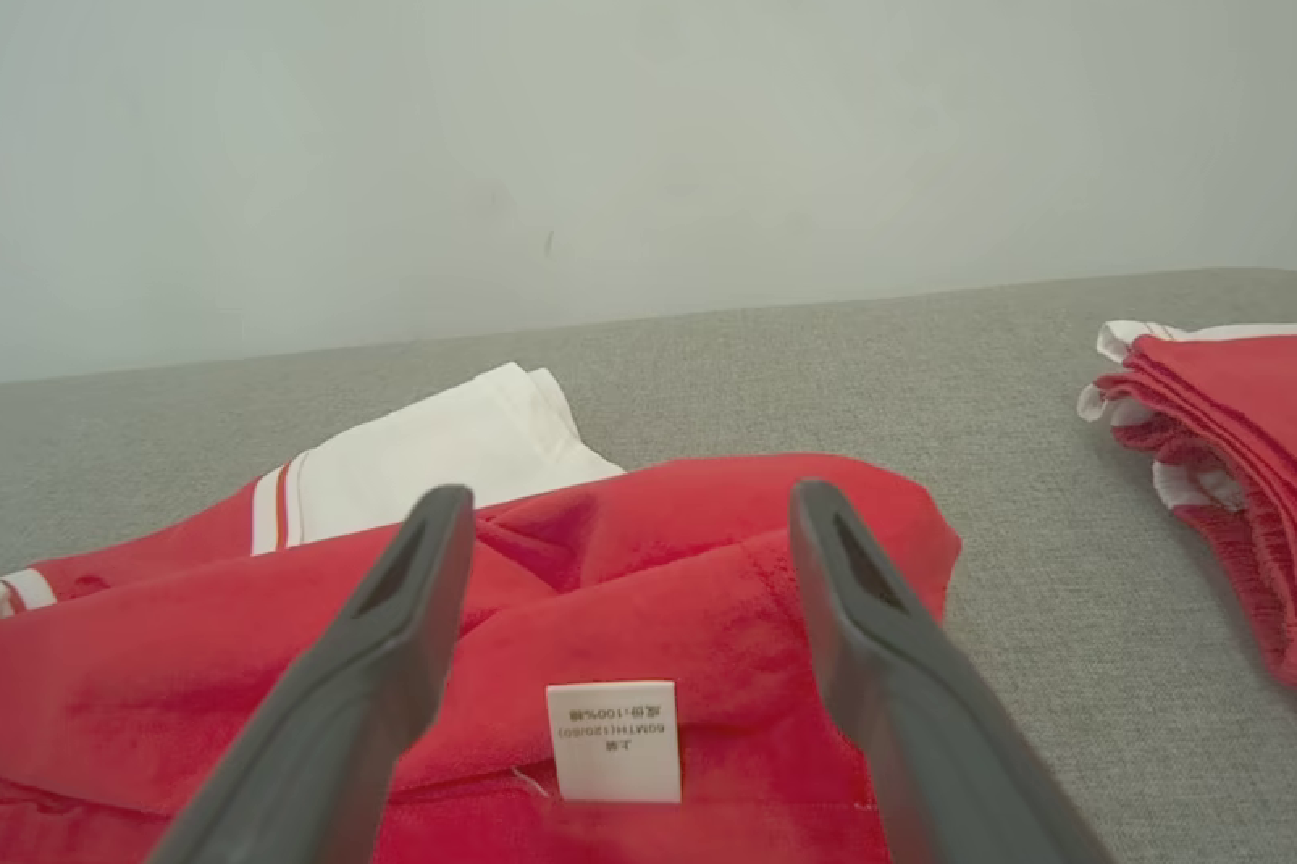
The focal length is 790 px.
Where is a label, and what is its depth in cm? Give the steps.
Position in the image: (611, 717)
Opposite edges: (552, 747), (676, 739)
Apparent size = sqrt((676 - 552)^2 + (747 - 739)^2) = 124 px
Real size ≈ 2.6 cm
Depth = focal length * real size / apparent size = 790 * 2.6 / 124 = 16.6 cm
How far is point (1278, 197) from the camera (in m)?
0.531
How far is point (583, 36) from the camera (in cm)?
49.9
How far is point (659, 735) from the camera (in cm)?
16.4
